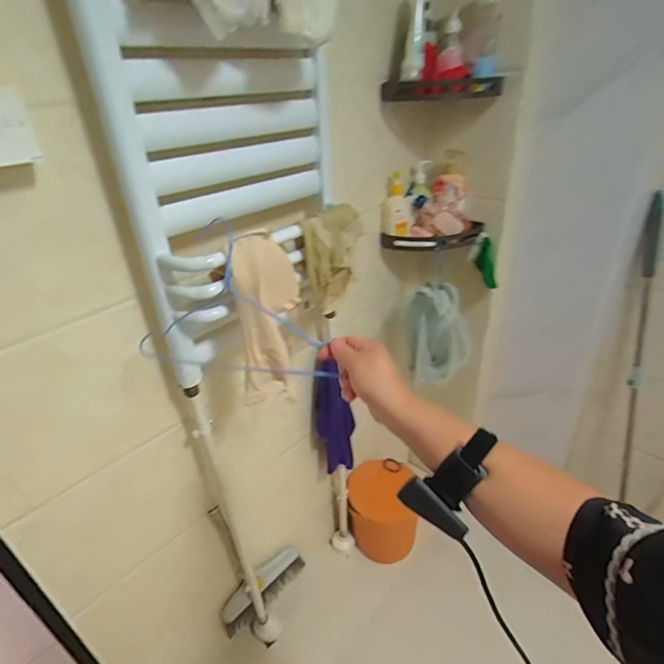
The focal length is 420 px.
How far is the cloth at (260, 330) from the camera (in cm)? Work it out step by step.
Opposite edges: (266, 231), (286, 396)
Real size ≈ 29.6 cm
Apparent size = √((286 − 266)² + (396 − 231)²) = 166 px
Depth = focal length × real size ÷ apparent size = 420 × 29.6 ÷ 166 = 74.9 cm
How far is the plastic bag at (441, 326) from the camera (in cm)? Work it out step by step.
Opposite edges: (431, 282), (444, 383)
Real size ≈ 29.6 cm
Apparent size = √((444 − 431)² + (383 − 282)²) = 102 px
Depth = focal length × real size ÷ apparent size = 420 × 29.6 ÷ 102 = 121.9 cm
